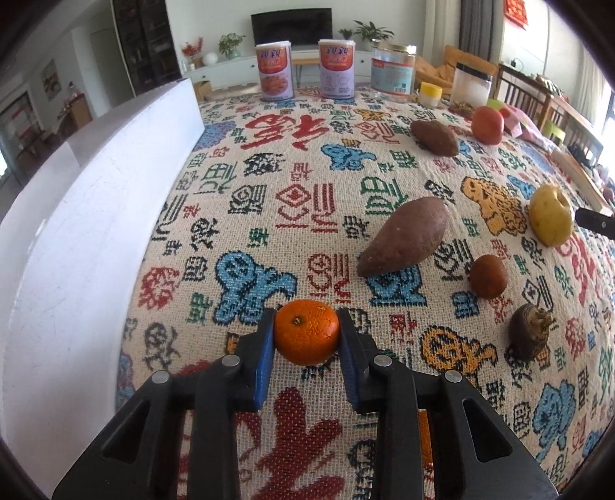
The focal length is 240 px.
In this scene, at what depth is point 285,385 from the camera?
0.394ft

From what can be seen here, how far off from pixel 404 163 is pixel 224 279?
219 mm

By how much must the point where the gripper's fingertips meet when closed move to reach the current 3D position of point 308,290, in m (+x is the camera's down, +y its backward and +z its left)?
(-0.011, -0.024, -0.003)

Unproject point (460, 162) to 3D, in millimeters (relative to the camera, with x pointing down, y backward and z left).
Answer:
(-118, -240, -200)

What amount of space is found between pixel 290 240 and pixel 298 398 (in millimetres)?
111

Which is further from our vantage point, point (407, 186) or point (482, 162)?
point (482, 162)

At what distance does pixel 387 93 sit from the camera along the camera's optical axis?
0.357 metres

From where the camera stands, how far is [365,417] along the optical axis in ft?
0.347

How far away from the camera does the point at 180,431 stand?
0.053 metres

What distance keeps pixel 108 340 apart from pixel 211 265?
0.102 meters

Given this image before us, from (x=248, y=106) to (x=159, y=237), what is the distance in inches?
12.53

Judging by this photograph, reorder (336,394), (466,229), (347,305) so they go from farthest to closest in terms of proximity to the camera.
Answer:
(466,229)
(347,305)
(336,394)

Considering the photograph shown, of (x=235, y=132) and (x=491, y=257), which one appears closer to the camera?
(x=491, y=257)

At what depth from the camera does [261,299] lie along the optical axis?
0.153 metres

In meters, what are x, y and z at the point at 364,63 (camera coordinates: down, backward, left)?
(-2.066, -1.894, -0.645)

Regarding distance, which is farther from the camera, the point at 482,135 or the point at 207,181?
the point at 482,135

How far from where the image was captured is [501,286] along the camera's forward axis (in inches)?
4.72

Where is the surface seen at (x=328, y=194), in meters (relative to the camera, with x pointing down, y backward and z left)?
(-0.055, -0.209, -0.022)

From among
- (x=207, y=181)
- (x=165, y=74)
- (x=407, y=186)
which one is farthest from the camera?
(x=165, y=74)

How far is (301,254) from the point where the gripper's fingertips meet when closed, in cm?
5.4

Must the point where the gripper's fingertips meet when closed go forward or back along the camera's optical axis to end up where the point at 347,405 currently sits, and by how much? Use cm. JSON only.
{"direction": "back", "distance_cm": 2.0}

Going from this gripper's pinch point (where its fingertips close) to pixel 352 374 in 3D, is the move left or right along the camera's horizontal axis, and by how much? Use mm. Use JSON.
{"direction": "right", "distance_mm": 17}

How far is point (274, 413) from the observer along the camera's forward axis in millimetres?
110

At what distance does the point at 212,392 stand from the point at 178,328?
102 mm

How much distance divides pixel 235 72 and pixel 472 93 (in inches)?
103.85

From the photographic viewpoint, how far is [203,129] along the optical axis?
322mm

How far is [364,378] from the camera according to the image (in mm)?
70
